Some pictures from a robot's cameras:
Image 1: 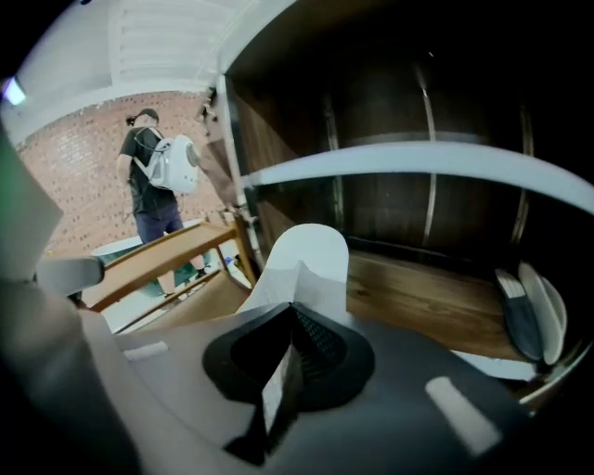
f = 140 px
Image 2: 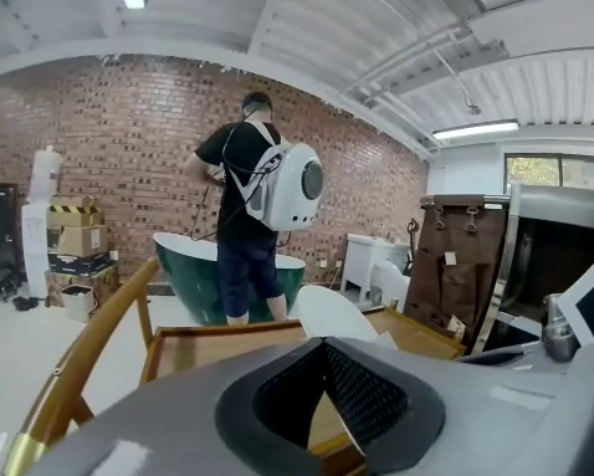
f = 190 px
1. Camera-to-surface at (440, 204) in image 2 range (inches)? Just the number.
18.2
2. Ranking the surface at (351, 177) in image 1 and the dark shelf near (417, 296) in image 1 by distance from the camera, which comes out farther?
surface at (351, 177) in image 1
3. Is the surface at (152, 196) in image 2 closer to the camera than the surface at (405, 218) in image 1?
no
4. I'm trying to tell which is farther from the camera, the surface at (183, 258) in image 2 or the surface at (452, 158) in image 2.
surface at (452, 158) in image 2
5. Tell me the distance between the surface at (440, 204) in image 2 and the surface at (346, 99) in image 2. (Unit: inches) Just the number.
93.7
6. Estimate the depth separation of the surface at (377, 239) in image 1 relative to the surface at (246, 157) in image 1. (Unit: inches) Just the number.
11.0
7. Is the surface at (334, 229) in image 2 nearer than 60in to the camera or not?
no
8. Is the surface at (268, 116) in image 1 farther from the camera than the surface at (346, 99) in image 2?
no
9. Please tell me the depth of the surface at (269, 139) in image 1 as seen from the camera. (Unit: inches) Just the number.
11.9
